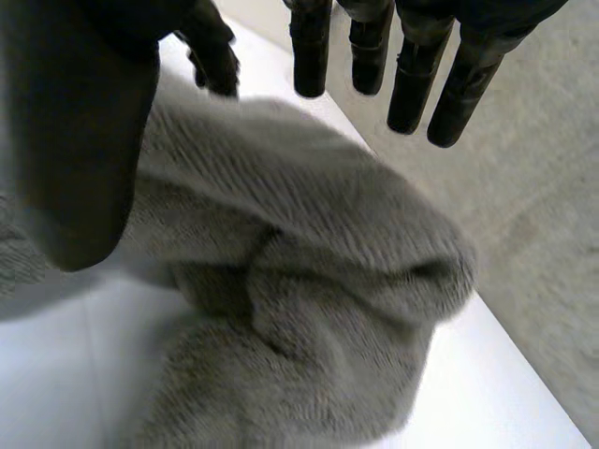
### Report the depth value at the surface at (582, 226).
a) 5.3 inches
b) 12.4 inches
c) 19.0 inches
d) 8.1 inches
c)

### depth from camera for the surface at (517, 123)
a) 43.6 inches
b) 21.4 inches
b)

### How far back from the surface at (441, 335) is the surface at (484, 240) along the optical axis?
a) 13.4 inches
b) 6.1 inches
b)

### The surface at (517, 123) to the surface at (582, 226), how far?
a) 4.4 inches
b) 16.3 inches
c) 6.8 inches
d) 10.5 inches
c)

